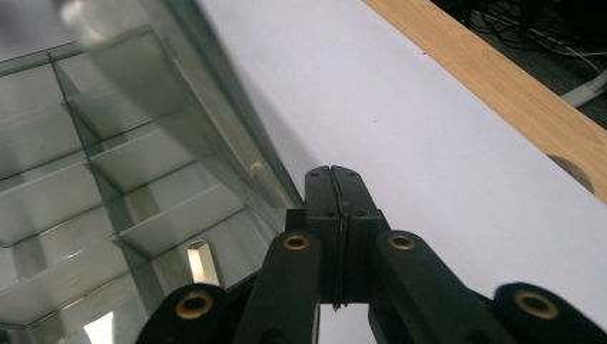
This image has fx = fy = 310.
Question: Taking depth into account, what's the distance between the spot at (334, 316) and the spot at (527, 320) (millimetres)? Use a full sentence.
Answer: The spot at (334, 316) and the spot at (527, 320) are 131 mm apart.

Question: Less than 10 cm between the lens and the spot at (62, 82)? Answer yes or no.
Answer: no

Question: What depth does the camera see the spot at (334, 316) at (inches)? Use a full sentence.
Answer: Relative to the camera, the spot at (334, 316) sits at a depth of 6.7 in.

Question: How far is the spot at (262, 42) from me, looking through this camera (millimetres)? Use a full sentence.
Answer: From where the picture was taken, the spot at (262, 42) is about 278 mm away.

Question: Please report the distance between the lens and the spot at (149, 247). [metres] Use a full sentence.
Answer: The range from the camera to the spot at (149, 247) is 0.165 m.

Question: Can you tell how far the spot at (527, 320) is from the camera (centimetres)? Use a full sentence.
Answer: The range from the camera to the spot at (527, 320) is 5.2 cm.

